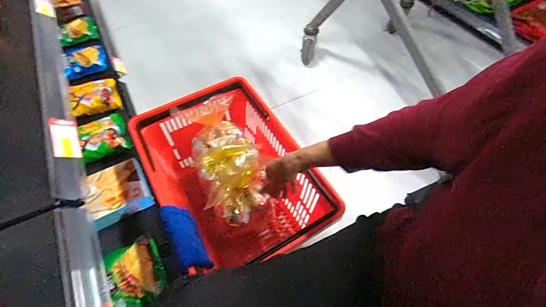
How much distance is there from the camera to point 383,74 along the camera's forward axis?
3.706 ft

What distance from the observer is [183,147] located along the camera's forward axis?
871 millimetres

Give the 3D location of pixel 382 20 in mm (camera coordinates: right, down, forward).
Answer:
(532, -650, 1410)

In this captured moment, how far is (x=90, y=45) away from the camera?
1.081m

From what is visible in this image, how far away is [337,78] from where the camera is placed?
1.175 meters

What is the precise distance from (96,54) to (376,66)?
105.6 centimetres

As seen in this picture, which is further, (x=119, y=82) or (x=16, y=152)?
(x=119, y=82)

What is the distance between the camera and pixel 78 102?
89.6 cm

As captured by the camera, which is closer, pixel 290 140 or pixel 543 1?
pixel 290 140

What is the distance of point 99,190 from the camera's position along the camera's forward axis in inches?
29.13

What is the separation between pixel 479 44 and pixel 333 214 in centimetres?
105.5

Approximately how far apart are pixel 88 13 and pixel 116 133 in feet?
2.392

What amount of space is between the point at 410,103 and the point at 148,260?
39.49 inches

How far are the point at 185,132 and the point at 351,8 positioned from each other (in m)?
1.014

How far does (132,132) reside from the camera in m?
0.705

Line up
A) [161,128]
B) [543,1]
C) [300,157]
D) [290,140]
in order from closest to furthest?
[300,157] < [290,140] < [161,128] < [543,1]

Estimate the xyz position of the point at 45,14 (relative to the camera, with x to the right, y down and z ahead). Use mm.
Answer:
(-571, -350, 724)

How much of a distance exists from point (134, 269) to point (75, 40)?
0.913 m

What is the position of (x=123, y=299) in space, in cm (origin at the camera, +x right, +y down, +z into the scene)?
(-32.3, 31.5, 62.5)

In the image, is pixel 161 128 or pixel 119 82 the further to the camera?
pixel 119 82

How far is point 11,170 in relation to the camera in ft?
1.896

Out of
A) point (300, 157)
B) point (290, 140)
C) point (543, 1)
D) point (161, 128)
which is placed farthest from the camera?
point (543, 1)

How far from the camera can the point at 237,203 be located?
659mm
